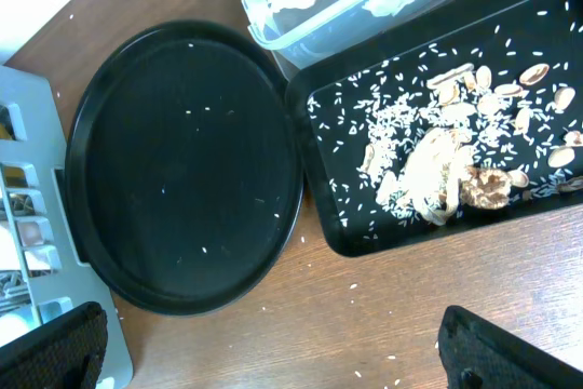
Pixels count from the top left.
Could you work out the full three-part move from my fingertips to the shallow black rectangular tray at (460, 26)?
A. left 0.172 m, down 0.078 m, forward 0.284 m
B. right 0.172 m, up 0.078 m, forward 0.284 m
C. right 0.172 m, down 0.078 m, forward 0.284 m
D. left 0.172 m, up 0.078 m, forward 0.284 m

B

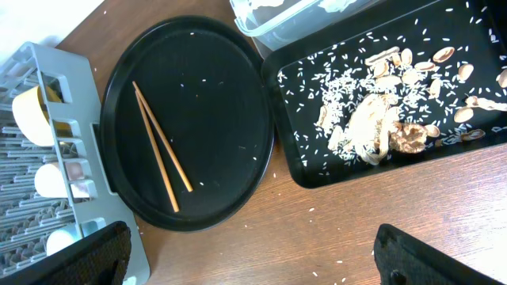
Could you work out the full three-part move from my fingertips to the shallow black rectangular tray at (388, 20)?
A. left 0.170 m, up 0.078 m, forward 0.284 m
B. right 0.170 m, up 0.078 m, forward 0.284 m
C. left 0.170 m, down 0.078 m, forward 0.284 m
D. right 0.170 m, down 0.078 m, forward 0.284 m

B

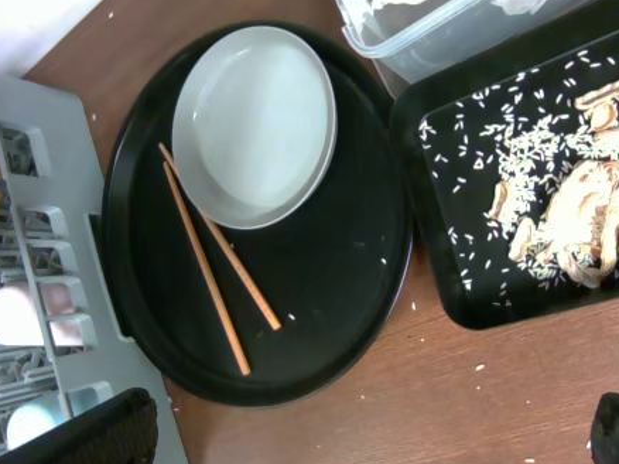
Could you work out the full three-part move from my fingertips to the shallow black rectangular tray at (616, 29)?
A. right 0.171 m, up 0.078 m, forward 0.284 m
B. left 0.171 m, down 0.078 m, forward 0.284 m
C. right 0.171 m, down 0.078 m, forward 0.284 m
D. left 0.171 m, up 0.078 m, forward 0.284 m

A

